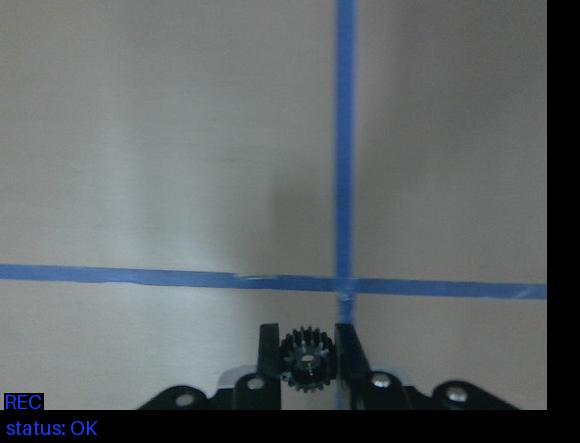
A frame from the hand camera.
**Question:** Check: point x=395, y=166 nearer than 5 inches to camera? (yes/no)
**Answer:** No.

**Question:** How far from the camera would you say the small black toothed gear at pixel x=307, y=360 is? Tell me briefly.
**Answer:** 5.3 inches.

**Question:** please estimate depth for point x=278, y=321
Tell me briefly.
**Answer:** Roughly 9.5 inches from the viewpoint.

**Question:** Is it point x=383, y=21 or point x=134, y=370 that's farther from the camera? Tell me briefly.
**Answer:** That would be point x=134, y=370.

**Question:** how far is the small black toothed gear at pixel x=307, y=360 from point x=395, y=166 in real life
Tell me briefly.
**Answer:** Roughly 4.8 inches in a straight line.

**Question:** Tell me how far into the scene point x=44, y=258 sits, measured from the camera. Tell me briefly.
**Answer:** 9.3 inches or so.

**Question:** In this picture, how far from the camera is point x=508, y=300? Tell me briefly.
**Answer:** Point x=508, y=300 sits about 9.2 inches away.

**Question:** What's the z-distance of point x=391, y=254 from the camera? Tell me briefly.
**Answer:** Approximately 9.0 inches.

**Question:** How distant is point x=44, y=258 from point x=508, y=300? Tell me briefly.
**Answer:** Roughly 10.8 inches.

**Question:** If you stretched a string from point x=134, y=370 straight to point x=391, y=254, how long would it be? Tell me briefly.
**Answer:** It comes to 7.0 inches.

